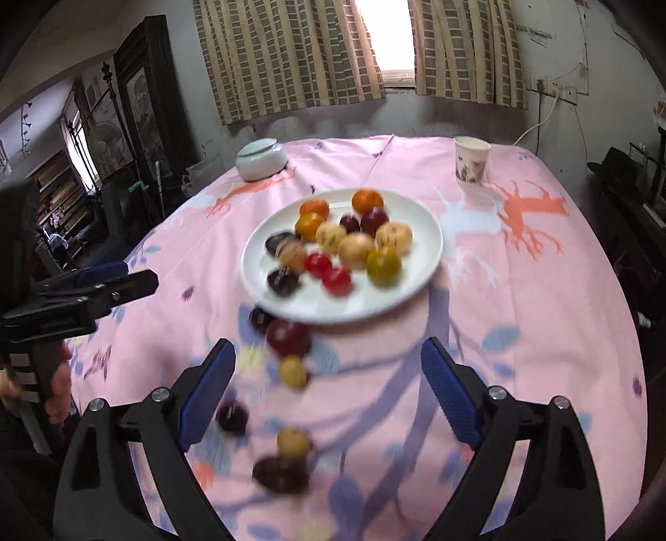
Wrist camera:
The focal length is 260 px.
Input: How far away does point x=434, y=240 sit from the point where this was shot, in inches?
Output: 11.3 inches
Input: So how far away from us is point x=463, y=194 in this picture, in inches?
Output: 15.4 inches
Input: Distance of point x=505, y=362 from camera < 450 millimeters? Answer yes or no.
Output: Yes
